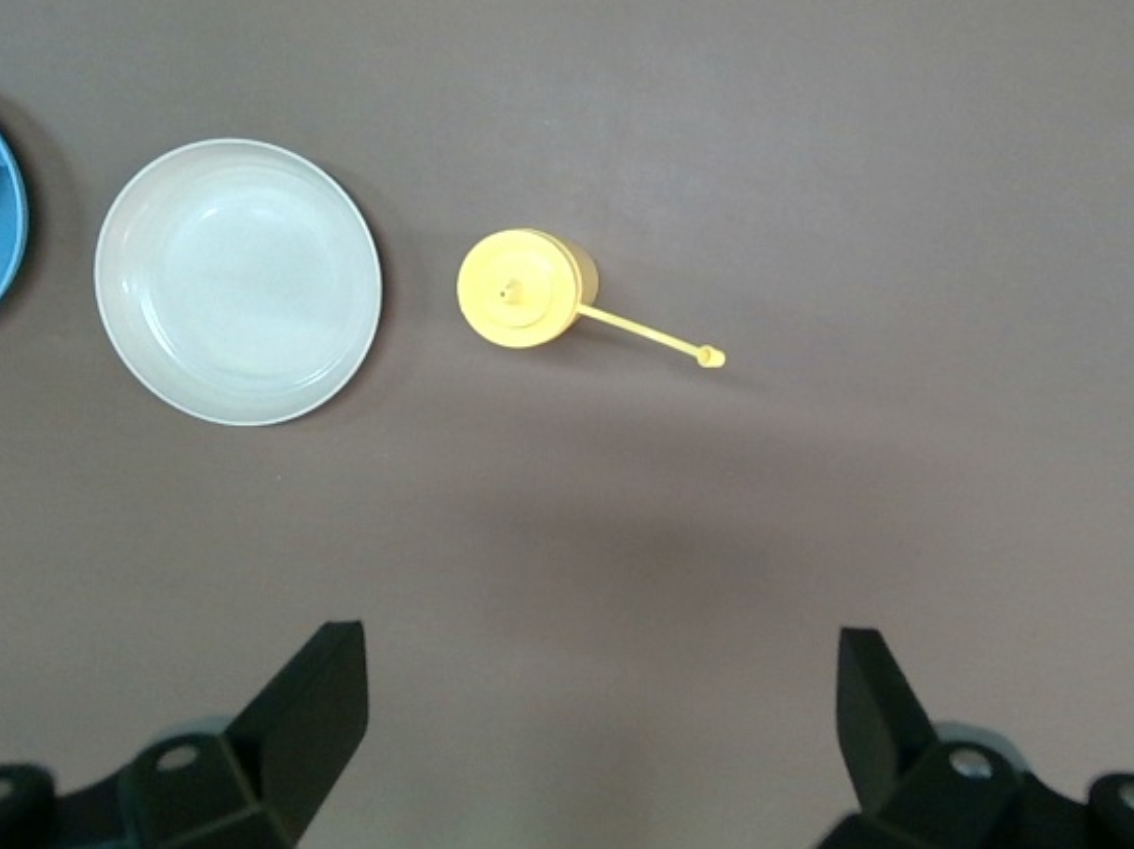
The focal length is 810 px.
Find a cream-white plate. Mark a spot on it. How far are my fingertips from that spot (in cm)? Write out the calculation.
Where the fingertips would meet: pixel (608, 646), depth: about 16.4 cm
Cream-white plate: pixel (237, 287), depth: about 57.1 cm
Ahead = object depth - fingertip depth = 57.1 - 16.4 = 40.7 cm
Right of the fingertips: about -29.2 cm
Down from the fingertips: about -10.8 cm
Straight-line distance = sqrt(ahead^2 + right^2 + down^2) = sqrt(40.7^2 + (-29.2)^2 + (-10.8)^2) = 51.2 cm
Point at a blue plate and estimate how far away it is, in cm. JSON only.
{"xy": [7, 183], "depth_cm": 55.7}
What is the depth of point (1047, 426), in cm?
59.4
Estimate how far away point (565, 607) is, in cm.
60.5
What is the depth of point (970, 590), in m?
0.61
